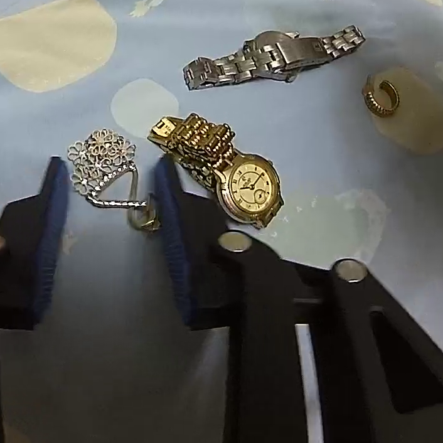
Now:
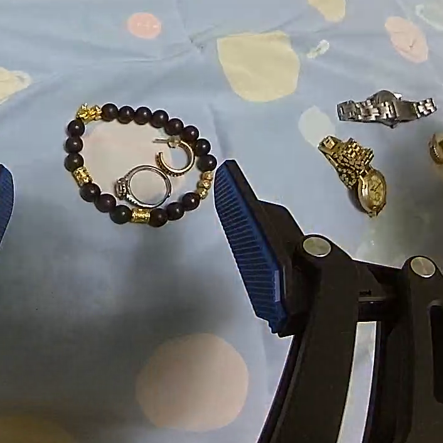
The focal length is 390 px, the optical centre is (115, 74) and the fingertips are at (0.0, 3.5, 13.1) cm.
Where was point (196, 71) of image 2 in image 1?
out of view
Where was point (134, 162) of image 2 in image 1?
out of view
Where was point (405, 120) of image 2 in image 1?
[310, 66]
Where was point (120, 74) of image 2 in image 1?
out of view
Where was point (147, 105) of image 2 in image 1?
out of view
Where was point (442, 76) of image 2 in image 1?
out of view
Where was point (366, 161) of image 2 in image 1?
[222, 145]
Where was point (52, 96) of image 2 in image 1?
out of view
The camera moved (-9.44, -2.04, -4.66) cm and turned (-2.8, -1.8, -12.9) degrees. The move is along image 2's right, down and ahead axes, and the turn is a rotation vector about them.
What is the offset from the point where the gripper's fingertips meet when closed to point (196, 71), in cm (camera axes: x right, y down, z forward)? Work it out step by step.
Match in image 1: out of view, so can't triangulate
Estimated depth ≈ 19.4 cm
Right of the camera = (x - centre x) * depth / focal length = (196 - 115) * 19.4 / 390 = 4.0 cm
Down from the camera = (y - centre y) * depth / focal length = (71 - 74) * 19.4 / 390 = -0.1 cm
From the fingertips = (right, down, depth) - fingertips = (4.0, -0.1, 19.4) - (0.0, 3.5, 13.1) = (4.0, -3.6, 6.3) cm
Would closing now pinch that exact spot? no
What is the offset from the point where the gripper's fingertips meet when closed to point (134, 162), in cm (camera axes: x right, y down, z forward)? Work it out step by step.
Match in image 1: out of view, so can't triangulate
Estimated depth ≈ 16.9 cm
Right of the camera = (x - centre x) * depth / focal length = (134 - 115) * 16.9 / 390 = 0.8 cm
Down from the camera = (y - centre y) * depth / focal length = (162 - 74) * 16.9 / 390 = 3.8 cm
From the fingertips = (right, down, depth) - fingertips = (0.8, 3.8, 16.9) - (0.0, 3.5, 13.1) = (0.8, 0.3, 3.8) cm
Would closing now pinch that exact spot? no
